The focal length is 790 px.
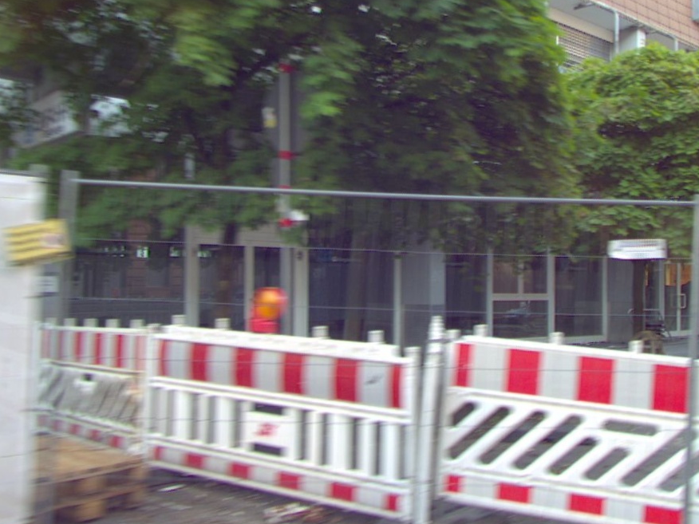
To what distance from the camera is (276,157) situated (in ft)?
19.8

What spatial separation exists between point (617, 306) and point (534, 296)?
3.12 m

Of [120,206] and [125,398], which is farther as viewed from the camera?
[120,206]

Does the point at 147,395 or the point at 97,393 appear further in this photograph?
the point at 97,393

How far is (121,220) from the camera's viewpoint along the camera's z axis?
6415 mm

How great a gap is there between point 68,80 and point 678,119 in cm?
699

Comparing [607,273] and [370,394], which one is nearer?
[370,394]

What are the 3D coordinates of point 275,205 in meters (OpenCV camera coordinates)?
(-0.56, -0.42, 6.07)

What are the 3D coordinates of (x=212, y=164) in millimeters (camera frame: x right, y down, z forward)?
(-1207, -824, 6970)

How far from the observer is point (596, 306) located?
20313 mm

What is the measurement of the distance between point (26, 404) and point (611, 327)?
1594 centimetres

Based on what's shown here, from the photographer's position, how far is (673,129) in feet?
31.8

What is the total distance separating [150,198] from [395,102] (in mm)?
2593

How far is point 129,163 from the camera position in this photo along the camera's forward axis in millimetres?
6840

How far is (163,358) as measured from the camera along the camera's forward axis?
5472mm

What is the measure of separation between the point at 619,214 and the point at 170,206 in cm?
544

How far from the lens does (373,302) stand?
1544cm

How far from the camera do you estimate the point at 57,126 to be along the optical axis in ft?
29.0

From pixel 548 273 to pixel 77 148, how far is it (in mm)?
14074

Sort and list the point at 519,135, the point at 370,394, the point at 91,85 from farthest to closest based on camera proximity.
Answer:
the point at 91,85 → the point at 370,394 → the point at 519,135

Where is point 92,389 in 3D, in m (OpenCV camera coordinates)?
(-2.11, 1.01, 6.44)

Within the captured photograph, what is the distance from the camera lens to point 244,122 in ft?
24.4

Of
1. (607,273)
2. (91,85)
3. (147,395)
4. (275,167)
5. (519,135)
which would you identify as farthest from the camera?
(607,273)
